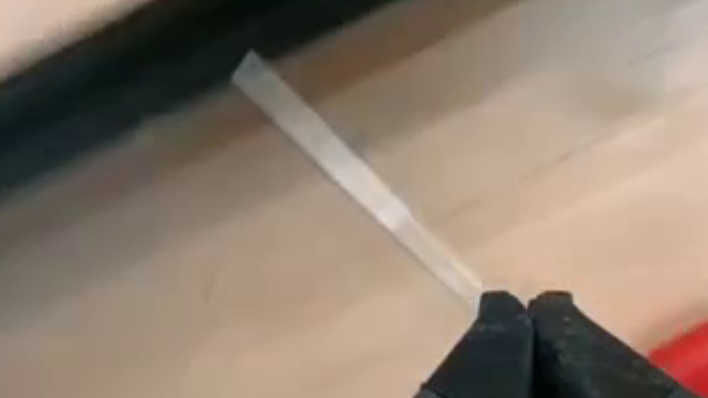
pixel (x=99, y=26) distance from lens: 137 millimetres
pixel (x=622, y=90) distance from lens: 143 millimetres
pixel (x=74, y=328) distance from lens: 165 millimetres
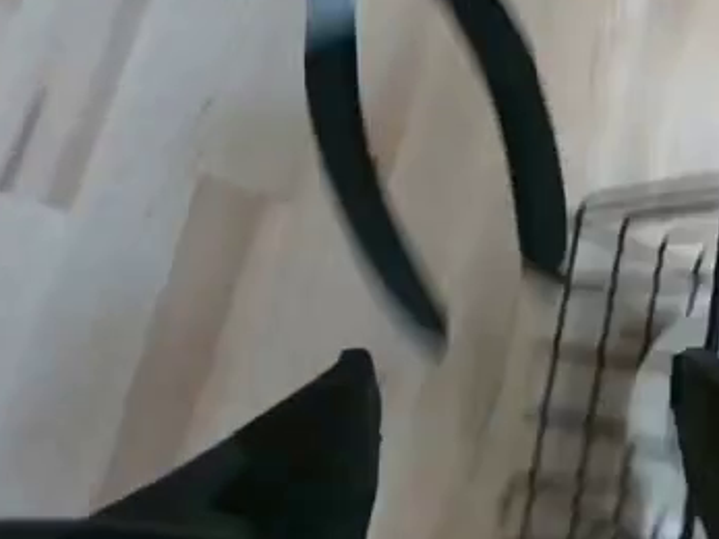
pixel (x=606, y=517) distance from lens: 375 millimetres
pixel (x=119, y=129) distance from lens: 307 millimetres
pixel (x=266, y=189) distance from lens: 325 millimetres
